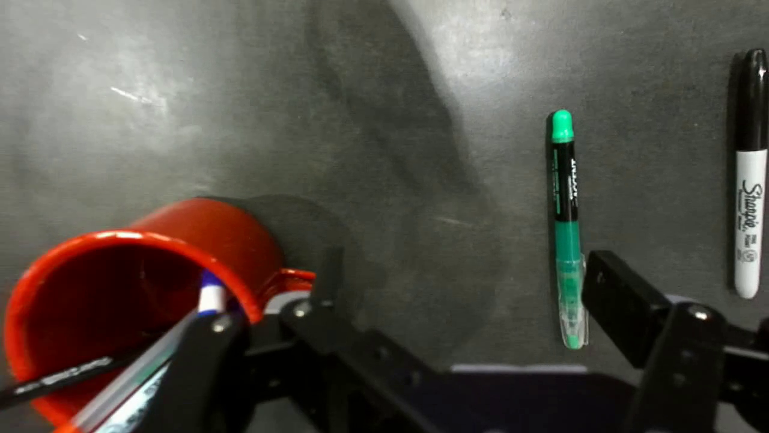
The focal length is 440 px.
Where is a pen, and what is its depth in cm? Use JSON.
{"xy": [751, 113], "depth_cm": 22.2}
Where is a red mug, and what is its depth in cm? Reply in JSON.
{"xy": [108, 289], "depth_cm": 20.1}
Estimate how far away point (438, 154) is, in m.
0.229
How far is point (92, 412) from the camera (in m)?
0.166
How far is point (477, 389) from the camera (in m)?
0.083
